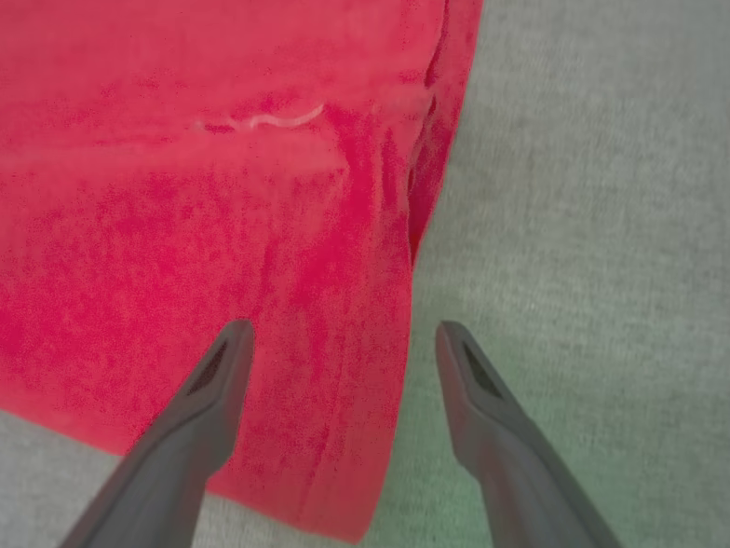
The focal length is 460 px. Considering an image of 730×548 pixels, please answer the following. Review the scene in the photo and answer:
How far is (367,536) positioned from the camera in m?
0.131

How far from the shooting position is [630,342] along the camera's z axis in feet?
0.448

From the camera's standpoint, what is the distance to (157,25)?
6.00 inches

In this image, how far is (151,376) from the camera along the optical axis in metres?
0.136

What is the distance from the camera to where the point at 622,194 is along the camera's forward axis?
0.478 feet

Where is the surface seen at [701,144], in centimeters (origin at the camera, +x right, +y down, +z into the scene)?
(10.8, -4.1, 14.9)

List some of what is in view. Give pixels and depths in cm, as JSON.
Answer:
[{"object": "garment", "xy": [68, 152], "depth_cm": 14.2}]

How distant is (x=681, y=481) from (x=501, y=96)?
4.93 inches

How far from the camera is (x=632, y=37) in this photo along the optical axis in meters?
0.159

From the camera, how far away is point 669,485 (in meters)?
0.130

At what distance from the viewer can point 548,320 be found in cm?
13.8

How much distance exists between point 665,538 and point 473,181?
11.2cm

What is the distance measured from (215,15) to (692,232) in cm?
17.1

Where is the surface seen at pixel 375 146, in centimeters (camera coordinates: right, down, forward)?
(0.3, -3.8, 13.8)

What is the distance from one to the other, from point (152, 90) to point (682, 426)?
19.2 centimetres
